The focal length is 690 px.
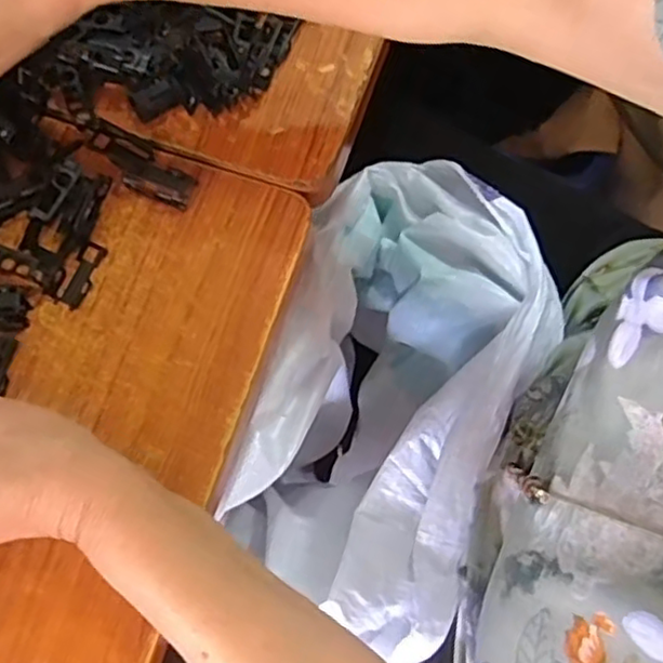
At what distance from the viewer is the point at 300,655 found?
0.306 m

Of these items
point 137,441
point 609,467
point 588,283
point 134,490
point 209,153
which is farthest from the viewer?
point 588,283

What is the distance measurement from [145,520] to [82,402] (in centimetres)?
9.6

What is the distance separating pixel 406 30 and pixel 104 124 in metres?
0.192

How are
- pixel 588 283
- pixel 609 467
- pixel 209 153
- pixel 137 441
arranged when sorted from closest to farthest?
pixel 609 467 → pixel 137 441 → pixel 209 153 → pixel 588 283

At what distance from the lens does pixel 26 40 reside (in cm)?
33.7

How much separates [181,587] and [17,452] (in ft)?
0.302

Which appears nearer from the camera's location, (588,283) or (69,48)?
(69,48)

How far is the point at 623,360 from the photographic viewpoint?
29.4 centimetres

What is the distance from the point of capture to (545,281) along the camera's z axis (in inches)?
18.23

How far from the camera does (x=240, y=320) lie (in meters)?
0.389

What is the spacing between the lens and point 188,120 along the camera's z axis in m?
0.415

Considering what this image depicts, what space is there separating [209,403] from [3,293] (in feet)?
0.433

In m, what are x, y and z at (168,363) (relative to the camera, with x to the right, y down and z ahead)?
(-0.090, 0.019, 0.385)

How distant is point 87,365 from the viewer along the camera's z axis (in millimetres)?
384

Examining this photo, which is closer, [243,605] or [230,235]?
[243,605]

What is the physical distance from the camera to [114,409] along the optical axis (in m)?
0.377

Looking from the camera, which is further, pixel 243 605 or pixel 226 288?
pixel 226 288

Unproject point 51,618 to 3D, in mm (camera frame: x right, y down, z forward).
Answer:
(-141, 145, 350)

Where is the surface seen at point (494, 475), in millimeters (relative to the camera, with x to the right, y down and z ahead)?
(99, 88, 414)

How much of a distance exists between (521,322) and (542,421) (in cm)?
8.1

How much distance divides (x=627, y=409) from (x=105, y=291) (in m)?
0.279

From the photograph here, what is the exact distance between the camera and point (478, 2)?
307 mm
